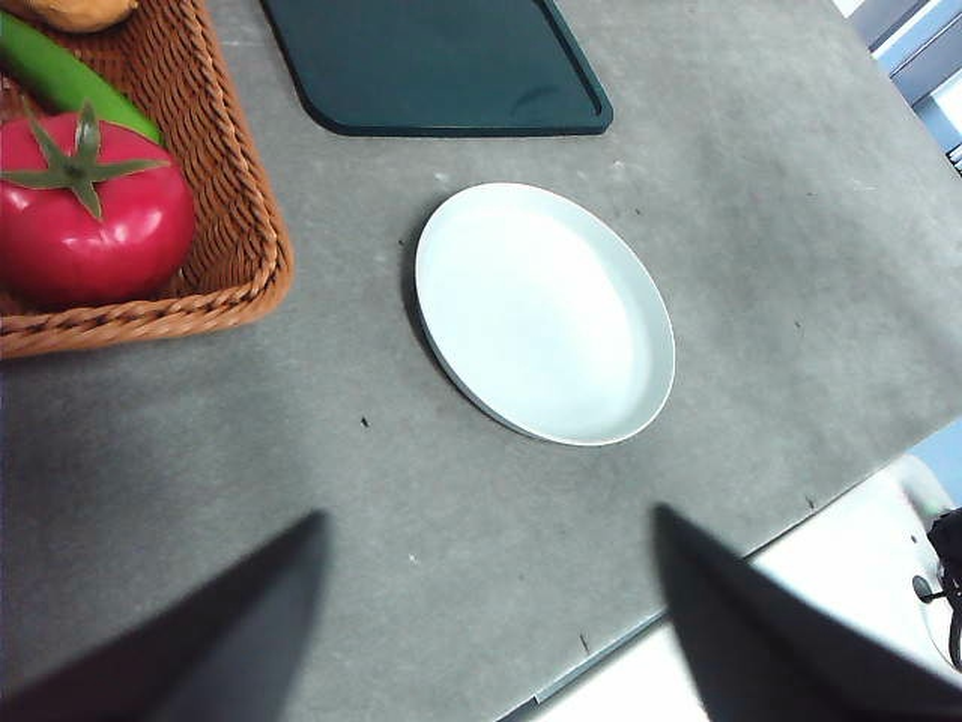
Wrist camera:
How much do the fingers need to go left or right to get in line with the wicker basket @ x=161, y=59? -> That's 167 mm to the left.
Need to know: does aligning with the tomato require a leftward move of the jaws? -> yep
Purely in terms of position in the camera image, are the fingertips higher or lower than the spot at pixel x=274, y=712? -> The fingertips are higher in the camera image.
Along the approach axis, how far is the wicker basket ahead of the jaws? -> Around 271 mm to go.
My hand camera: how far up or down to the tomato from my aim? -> Roughly 19 mm up.
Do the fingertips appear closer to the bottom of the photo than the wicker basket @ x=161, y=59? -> Yep.
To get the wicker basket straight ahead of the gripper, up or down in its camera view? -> Looks like up.
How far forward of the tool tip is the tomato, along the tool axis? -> Approx. 143 mm.
